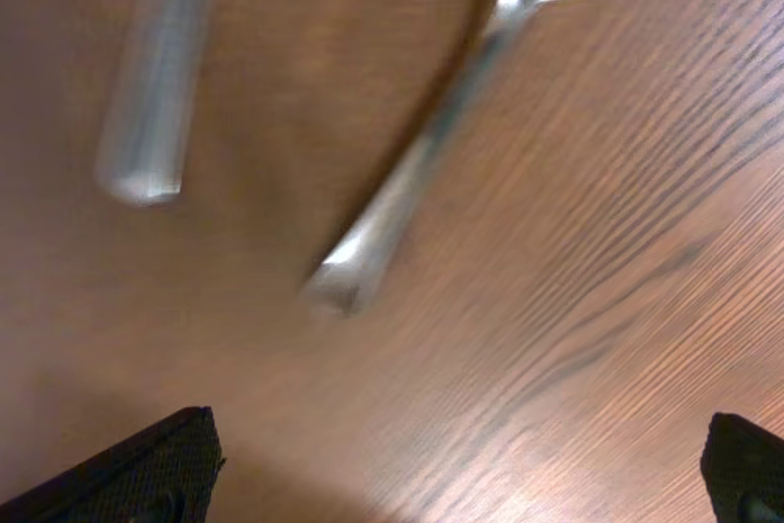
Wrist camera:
To spot the utensil handle at (143, 141) near the end of an edge-to-edge sweep of the photo, should the sweep begin at the left or right edge?
=> right
Mirror the photo across its vertical centre line. From the polished metal spoon at (345, 281), which way is the utensil handle at (143, 141) now, right or left?
=> right
If the image were displayed upside down on a monitor, which of the utensil handle at (143, 141) or the polished metal spoon at (345, 281) would a viewer see further down the screen?
=> the utensil handle
Would a small rightward step of the gripper, as seen by the wrist camera, shrink its side-to-side gap to the polished metal spoon at (345, 281)?
=> no
